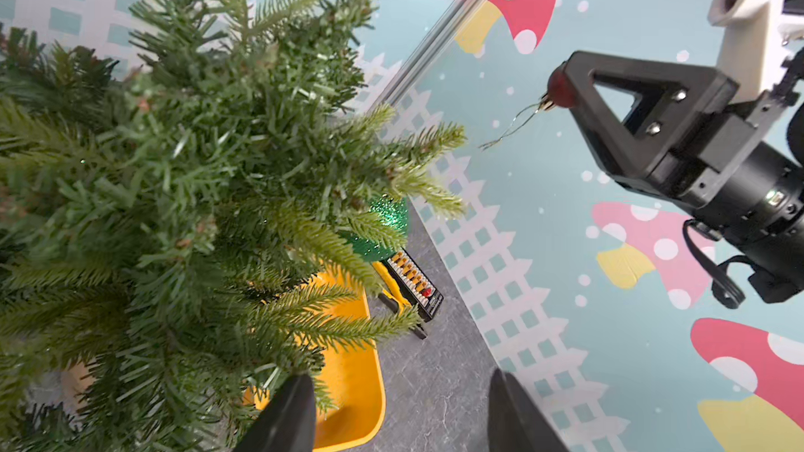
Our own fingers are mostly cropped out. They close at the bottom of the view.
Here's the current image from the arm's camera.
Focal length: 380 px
For alignment with the small red ornament @ <560, 88>, is a rightward move of the end effector required? Answer in JSON.
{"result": true}
how far is the small red ornament @ <560, 88> off the gripper line vertically in the hand cam
Measure in cm. Round it. Answer in JSON. Use signs: + is down.
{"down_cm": -5}
How far is it, along the gripper's heading, from the fingertips to the small red ornament @ <560, 88> in cm? Round it. Answer in JSON.
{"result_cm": 20}
